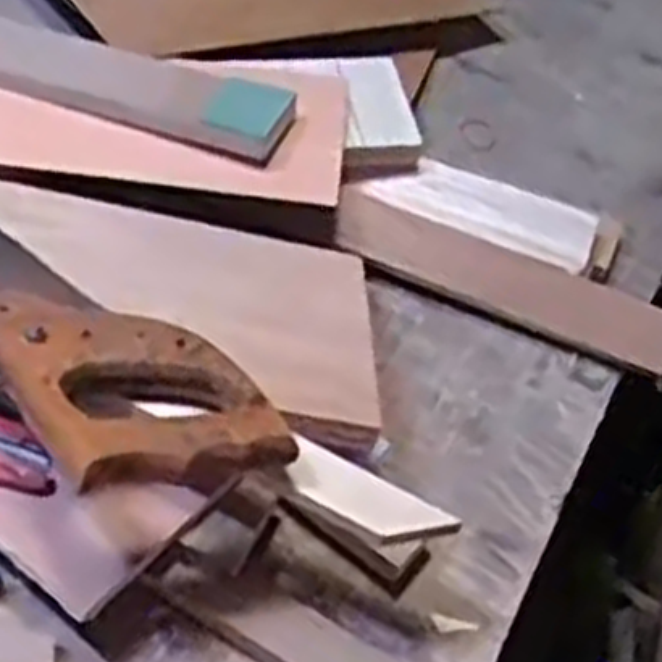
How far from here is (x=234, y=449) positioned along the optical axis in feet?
1.82

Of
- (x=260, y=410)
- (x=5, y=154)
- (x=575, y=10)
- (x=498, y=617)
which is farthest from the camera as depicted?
(x=575, y=10)

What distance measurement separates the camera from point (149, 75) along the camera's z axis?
80.2 cm

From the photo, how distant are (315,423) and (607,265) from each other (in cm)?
27.5

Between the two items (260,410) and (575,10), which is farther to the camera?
(575,10)

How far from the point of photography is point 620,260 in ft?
2.77

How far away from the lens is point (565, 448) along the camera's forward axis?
29.28 inches

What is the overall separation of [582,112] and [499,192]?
0.565 ft

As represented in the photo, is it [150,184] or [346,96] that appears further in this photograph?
[346,96]

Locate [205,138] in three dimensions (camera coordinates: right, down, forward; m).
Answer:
(-0.081, -0.125, 0.764)

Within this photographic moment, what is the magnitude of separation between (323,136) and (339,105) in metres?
0.04

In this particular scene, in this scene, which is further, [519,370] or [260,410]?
[519,370]

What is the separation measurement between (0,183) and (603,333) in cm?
39.3

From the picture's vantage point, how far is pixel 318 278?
2.458ft

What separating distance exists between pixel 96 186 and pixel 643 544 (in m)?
0.74

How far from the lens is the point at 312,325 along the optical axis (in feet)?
2.32

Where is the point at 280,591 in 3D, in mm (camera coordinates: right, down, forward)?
(-27, 134, 640)

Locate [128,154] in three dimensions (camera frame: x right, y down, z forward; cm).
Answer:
(-13.0, -11.3, 75.8)

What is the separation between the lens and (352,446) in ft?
2.16

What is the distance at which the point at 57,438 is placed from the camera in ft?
1.79

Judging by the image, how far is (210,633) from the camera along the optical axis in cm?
62.5

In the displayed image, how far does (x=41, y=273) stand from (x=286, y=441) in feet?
0.59

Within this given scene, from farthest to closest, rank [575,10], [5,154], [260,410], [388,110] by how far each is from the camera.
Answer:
[575,10], [388,110], [5,154], [260,410]
